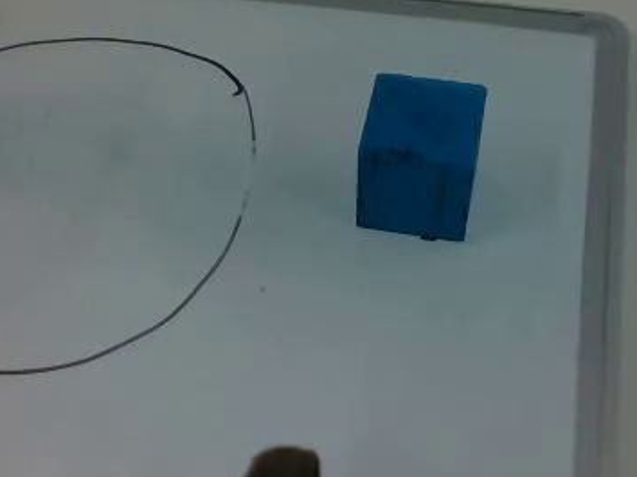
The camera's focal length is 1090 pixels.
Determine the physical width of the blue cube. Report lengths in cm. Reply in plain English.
About 4.9 cm, judging by the image.
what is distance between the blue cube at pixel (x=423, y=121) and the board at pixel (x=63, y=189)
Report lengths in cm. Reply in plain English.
Around 17.4 cm, point to point.
